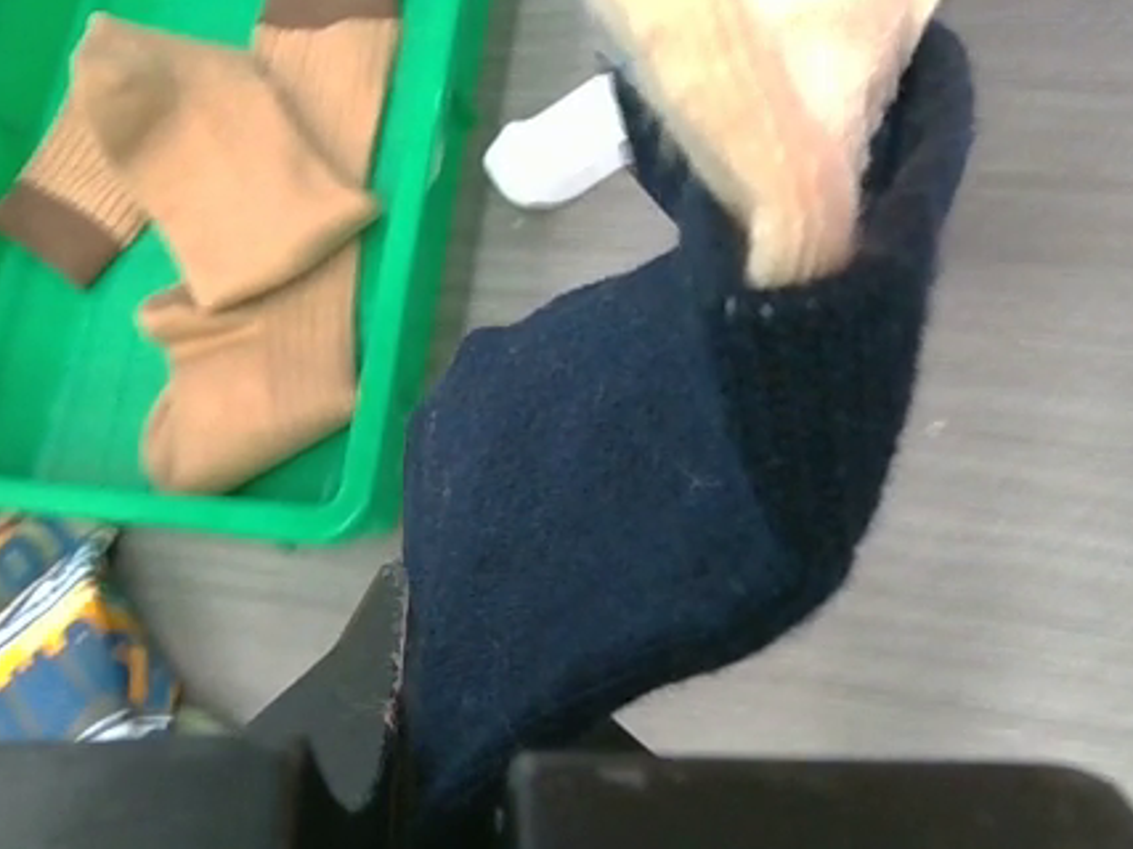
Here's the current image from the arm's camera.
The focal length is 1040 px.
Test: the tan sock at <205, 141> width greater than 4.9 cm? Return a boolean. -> true
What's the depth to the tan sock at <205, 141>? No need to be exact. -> Approximately 43 cm.
